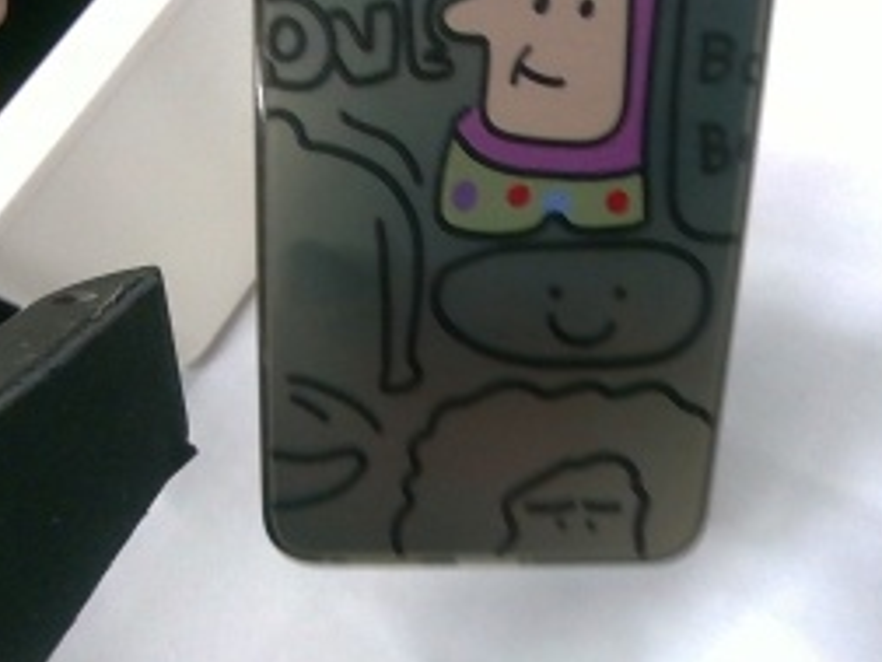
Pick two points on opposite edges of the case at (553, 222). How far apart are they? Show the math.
Physical span ≈ 7.6 cm
Edge pixels: (260, 222), (743, 222)
Apparent span = 743 - 260 = 483 px
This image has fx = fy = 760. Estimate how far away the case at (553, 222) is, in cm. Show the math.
Distance from the camera = focal length * physical span / apparent span = 760 * 7.6 / 483 = 12.0 cm
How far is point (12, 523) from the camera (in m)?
0.063
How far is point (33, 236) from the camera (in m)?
0.252
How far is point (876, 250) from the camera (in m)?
0.169
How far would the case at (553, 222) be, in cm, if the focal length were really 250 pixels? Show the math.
Distance from the camera = focal length * physical span / apparent span = 250 * 7.6 / 483 = 3.9 cm
